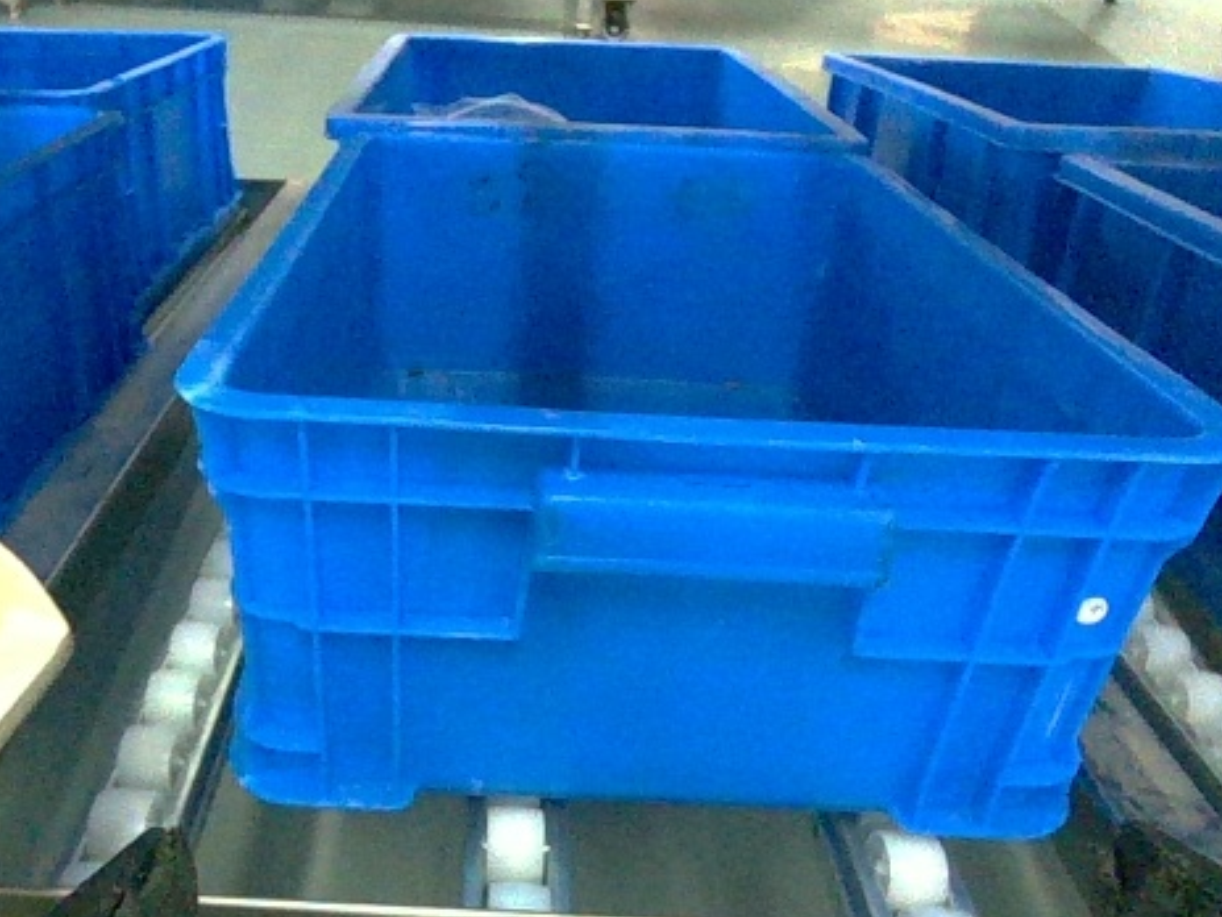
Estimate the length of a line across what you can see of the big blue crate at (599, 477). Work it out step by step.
Real size ≈ 31.3 cm
Endpoints: (205, 459), (1210, 506)
Apparent size = √((1210 - 205)² + (506 - 459)²) = 1006 px
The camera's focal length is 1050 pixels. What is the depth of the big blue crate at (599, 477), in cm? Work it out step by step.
Distance from the camera = focal length × real size / apparent size = 1050 × 31.3 / 1006 = 32.7 cm
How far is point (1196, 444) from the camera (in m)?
0.318
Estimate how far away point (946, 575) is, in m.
0.333
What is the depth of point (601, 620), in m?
0.350
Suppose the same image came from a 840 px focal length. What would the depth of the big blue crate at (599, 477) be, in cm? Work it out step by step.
Distance from the camera = focal length × real size / apparent size = 840 × 31.3 / 1006 = 26.1 cm
